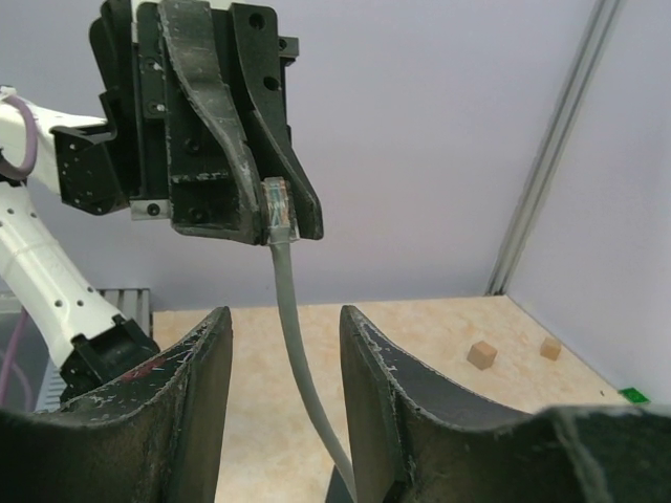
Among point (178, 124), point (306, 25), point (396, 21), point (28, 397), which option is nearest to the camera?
point (178, 124)

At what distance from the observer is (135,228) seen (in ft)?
2.318

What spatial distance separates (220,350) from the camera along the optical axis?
4.46 inches

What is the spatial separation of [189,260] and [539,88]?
0.687m

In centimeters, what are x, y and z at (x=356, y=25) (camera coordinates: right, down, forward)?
(3.0, -33.4, 67.4)

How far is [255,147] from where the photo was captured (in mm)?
169

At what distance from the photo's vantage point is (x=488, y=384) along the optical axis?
2.321 ft

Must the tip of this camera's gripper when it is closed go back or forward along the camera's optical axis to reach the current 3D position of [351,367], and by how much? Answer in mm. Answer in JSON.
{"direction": "back", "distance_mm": 30}

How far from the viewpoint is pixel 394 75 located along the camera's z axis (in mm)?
730

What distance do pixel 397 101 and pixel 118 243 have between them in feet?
1.675

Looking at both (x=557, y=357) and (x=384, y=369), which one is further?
(x=557, y=357)

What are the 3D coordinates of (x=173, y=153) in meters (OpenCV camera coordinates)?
(-0.071, -0.043, 0.193)

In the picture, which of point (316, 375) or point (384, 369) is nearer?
point (384, 369)

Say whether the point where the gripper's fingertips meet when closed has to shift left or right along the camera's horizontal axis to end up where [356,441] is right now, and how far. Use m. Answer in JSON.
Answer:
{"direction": "right", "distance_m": 0.021}

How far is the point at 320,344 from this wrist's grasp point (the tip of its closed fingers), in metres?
0.585

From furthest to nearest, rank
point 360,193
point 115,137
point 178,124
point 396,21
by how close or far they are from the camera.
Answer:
point 360,193, point 396,21, point 115,137, point 178,124

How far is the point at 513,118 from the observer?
0.844 metres

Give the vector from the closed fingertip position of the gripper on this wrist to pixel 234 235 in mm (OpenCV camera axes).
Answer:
(-20, -27, 12)

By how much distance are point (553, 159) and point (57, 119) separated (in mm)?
837

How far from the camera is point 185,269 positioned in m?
0.770

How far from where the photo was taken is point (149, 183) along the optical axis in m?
0.209

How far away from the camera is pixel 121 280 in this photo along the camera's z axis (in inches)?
29.06

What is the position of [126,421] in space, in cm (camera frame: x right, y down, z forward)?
(-2.8, 2.3, 5.8)

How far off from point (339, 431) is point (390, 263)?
0.408 meters

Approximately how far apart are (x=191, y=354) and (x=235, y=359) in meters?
0.580

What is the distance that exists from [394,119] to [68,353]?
1.947 feet

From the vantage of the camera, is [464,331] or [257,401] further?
[464,331]
